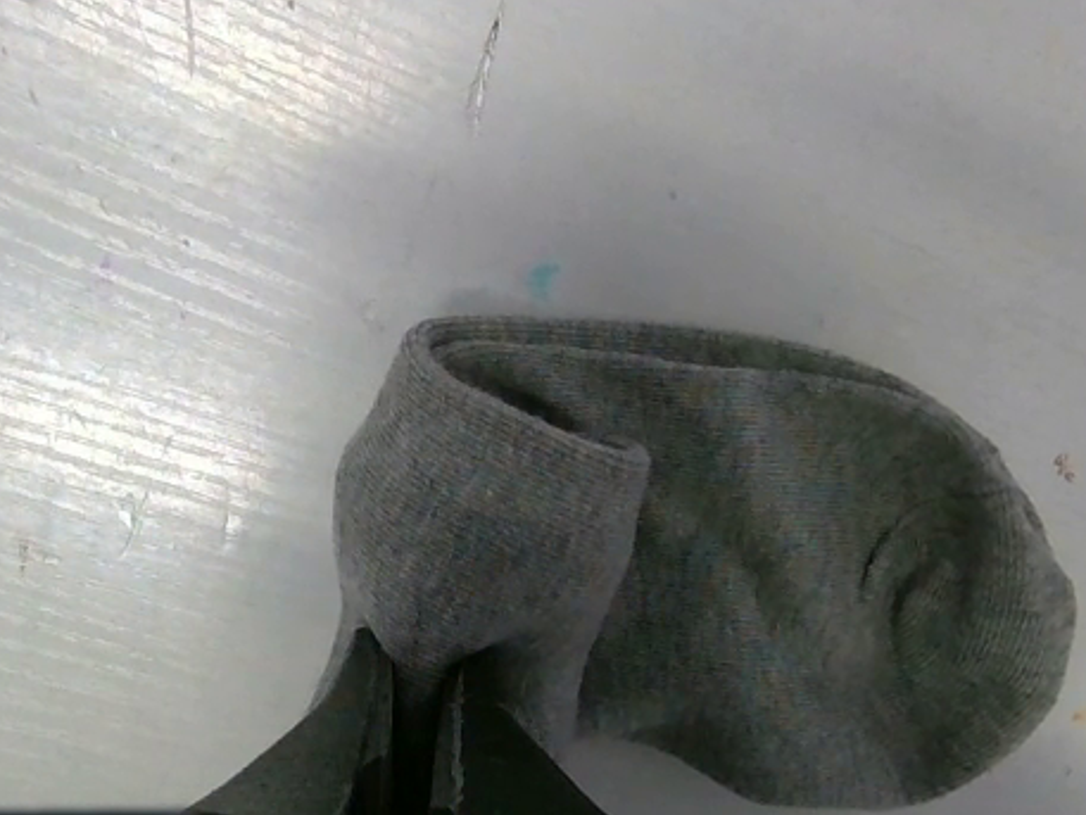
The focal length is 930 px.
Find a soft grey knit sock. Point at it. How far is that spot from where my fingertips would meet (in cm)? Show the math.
Where the fingertips would meet: at (434, 656), depth ~ 14.9 cm
Soft grey knit sock: at (721, 550), depth ~ 15.7 cm
Forward = object depth - fingertip depth = 15.7 - 14.9 = 0.8 cm
Right of the fingertips ~ 4.8 cm
Down from the fingertips ~ -1.7 cm
Total distance = sqrt(forward**2 + right**2 + down**2) = sqrt(0.8**2 + 4.8**2 + (-1.7)**2) = 5.2 cm
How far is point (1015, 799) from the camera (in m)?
0.196
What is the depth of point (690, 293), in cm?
15.4
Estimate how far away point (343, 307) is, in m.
0.152
